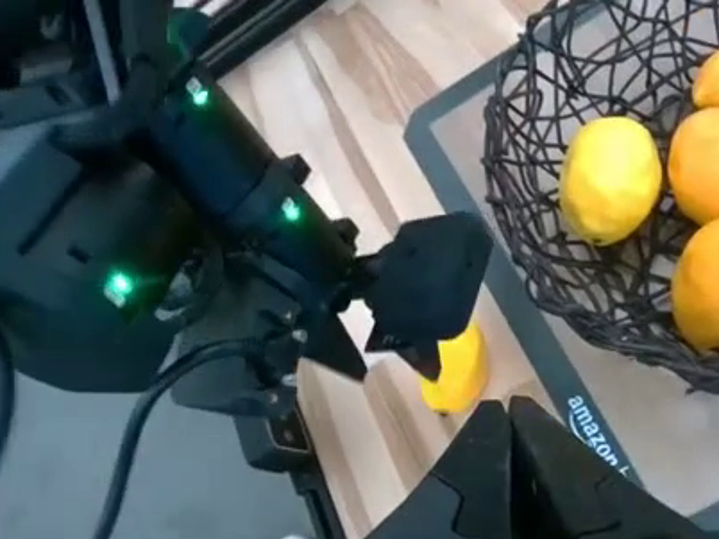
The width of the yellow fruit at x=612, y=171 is 6 cm.
